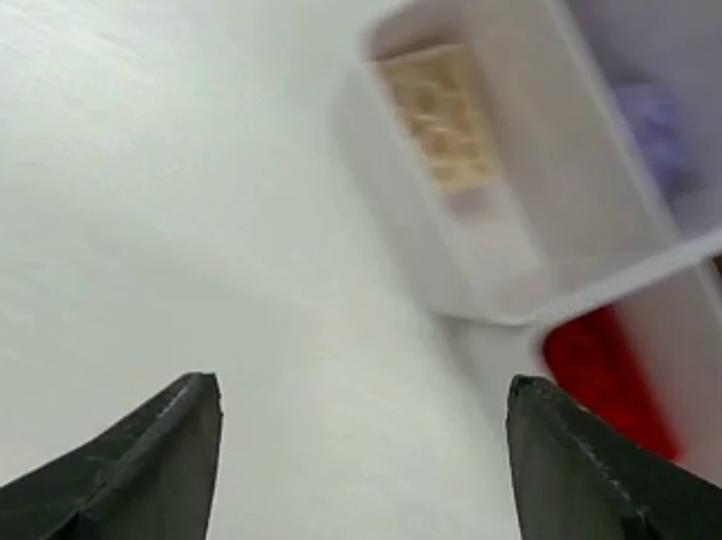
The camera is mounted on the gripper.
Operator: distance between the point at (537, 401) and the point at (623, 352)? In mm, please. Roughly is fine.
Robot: About 173 millimetres
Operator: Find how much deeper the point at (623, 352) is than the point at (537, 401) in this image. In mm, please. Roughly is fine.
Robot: About 161 millimetres
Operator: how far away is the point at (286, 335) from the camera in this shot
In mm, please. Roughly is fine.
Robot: About 300 millimetres
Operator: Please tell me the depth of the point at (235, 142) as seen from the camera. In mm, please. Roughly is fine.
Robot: About 300 millimetres
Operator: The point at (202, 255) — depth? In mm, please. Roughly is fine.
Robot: About 297 millimetres
